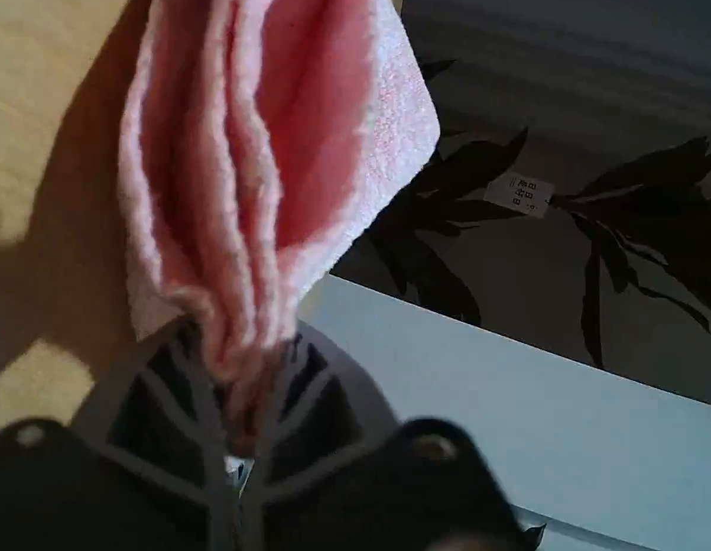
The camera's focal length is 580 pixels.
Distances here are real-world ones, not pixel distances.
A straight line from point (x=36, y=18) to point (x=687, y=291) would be 141 cm long.
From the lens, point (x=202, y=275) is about 12 cm away.
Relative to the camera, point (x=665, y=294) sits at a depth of 126 cm.
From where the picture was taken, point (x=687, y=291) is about 127 cm away.
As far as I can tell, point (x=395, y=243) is 125 cm from the camera.
